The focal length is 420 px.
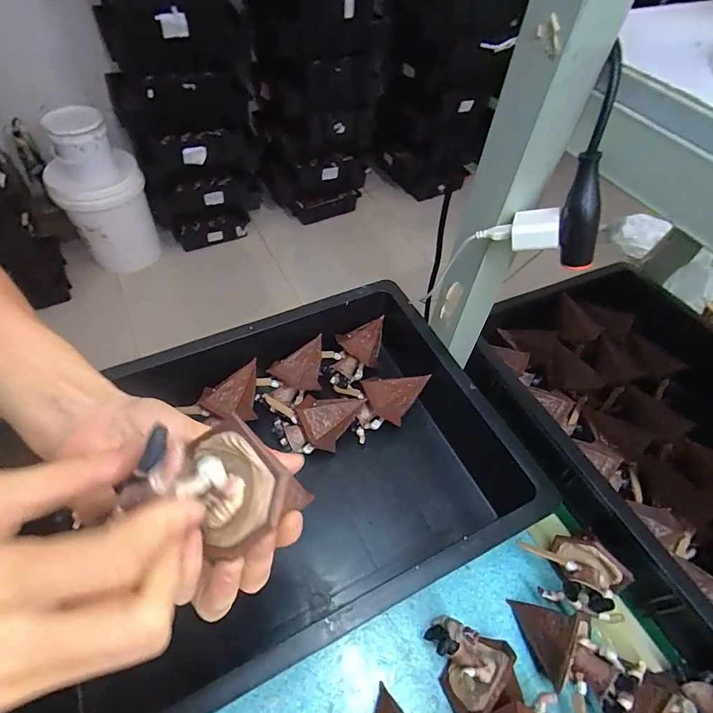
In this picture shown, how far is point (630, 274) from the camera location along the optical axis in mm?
598

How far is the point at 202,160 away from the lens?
4.596 ft

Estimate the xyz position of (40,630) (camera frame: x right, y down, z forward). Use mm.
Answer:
(-97, 84, 127)

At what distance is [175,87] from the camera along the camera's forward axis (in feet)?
4.092

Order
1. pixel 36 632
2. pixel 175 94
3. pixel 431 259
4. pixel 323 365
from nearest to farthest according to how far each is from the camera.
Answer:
pixel 36 632 → pixel 323 365 → pixel 175 94 → pixel 431 259

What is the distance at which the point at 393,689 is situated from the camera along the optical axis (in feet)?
1.184

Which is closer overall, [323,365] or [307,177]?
[323,365]

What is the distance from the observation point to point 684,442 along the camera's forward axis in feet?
1.594

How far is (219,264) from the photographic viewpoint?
1.845 metres

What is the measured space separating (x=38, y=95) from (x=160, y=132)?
1.239 feet

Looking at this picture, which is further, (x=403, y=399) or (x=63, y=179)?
(x=63, y=179)

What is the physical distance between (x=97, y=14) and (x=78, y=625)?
168.7 cm

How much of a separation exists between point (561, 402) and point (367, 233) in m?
1.517

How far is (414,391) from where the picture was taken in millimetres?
478

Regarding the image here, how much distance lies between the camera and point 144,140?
1.419 meters

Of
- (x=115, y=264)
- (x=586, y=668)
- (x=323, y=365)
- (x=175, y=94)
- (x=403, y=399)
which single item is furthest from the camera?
(x=115, y=264)

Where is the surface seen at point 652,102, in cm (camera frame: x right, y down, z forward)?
(17.3, -14.9, 25.2)

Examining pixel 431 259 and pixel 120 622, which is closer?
pixel 120 622

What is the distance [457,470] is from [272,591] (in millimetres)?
229

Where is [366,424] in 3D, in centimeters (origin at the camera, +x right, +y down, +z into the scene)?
(1.1, 7.8, 48.6)

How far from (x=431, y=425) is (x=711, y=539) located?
305mm

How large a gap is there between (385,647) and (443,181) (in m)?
1.907

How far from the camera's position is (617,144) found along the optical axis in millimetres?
275
